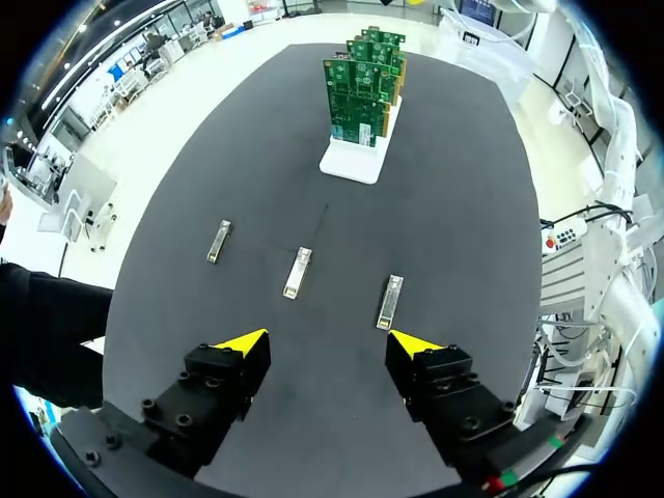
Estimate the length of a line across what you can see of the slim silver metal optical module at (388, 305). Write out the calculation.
True span ≈ 5.9 cm
Edge pixels: (382, 329), (396, 276)
Span in the image = sqrt((396 - 382)^2 + (329 - 276)^2) = 55 px
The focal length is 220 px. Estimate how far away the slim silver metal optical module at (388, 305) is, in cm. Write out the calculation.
Distance from the camera = focal length * true span / span in the image = 220 * 5.9 / 55 = 23.6 cm
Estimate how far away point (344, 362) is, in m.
0.208
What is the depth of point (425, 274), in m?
0.231
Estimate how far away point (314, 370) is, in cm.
20.7
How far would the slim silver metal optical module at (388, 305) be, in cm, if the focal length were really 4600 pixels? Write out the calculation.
Distance from the camera = focal length * true span / span in the image = 4600 * 5.9 / 55 = 493.5 cm
